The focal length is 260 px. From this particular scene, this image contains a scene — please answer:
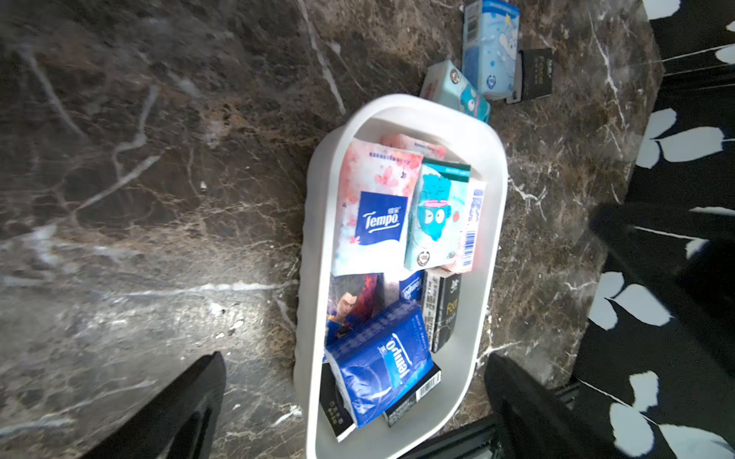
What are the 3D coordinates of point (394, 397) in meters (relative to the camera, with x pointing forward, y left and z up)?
(0.183, -0.024, -0.116)

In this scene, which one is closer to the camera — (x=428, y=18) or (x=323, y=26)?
(x=323, y=26)

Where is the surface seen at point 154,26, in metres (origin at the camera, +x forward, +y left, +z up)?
(0.132, 0.105, 0.094)

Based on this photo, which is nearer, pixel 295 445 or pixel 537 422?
pixel 537 422

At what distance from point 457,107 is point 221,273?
0.705 feet

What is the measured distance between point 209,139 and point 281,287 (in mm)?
105

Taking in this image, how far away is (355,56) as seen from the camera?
7.51 inches

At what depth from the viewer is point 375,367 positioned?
0.172m

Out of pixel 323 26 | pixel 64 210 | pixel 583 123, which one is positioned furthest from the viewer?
pixel 583 123

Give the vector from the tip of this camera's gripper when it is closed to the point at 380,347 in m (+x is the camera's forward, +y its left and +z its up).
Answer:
(0.080, -0.013, -0.028)

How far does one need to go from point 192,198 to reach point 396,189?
4.77 inches

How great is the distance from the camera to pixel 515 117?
1.022 feet

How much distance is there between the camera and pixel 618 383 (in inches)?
24.50

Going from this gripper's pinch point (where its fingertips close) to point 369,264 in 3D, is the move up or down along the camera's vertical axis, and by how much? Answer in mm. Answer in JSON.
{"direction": "up", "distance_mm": 27}

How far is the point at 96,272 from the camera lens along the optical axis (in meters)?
0.137

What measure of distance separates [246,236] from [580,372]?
35.34 inches

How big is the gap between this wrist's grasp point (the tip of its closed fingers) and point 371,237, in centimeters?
7.0

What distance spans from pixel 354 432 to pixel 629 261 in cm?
20.6

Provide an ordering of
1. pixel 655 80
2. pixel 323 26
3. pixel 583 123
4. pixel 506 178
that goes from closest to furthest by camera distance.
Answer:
pixel 323 26 < pixel 506 178 < pixel 583 123 < pixel 655 80

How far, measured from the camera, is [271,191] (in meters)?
0.177

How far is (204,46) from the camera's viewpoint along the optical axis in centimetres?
14.4

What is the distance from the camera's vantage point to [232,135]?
0.159 metres

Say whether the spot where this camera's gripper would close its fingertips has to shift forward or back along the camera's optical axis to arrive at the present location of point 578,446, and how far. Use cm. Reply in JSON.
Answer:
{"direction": "back", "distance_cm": 3.8}

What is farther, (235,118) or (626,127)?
(626,127)

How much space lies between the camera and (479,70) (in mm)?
232

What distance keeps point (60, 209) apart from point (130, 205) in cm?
2.6

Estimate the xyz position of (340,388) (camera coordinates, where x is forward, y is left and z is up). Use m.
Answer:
(0.176, 0.014, -0.106)
